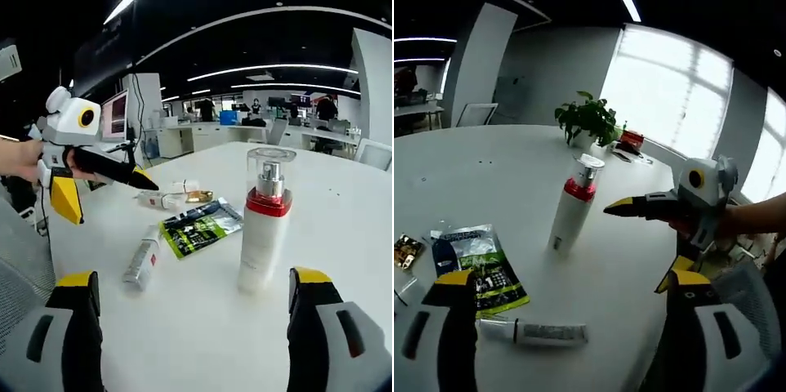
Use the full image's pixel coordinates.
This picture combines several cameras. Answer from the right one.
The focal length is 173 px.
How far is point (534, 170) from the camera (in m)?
0.546
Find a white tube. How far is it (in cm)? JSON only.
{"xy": [532, 331], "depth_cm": 13.7}
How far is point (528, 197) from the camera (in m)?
0.405
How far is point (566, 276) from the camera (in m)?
0.247
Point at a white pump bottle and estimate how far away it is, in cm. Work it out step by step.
Location: (572, 208)
Edges: (560, 199), (588, 209)
Size in the image = sqrt((588 - 560)^2 + (209 - 199)^2) = 30 px
Real size: about 4.1 cm
Depth = focal length * real size / size in the image = 173 * 4.1 / 30 = 23.6 cm
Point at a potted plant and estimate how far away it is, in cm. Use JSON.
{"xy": [587, 120], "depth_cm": 86.3}
